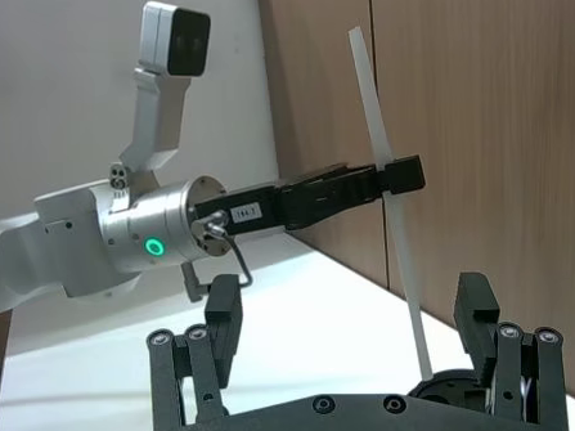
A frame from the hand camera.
Not the pixel distance, the real one: how far is the surface at (548, 53) from the surface at (174, 173)?
Answer:
692 millimetres
What is the depth value of the surface at (436, 354)?
Answer:
558 millimetres
whether the surface at (174, 173) is farther from the viewer than the surface at (138, 414)
Answer:
Yep
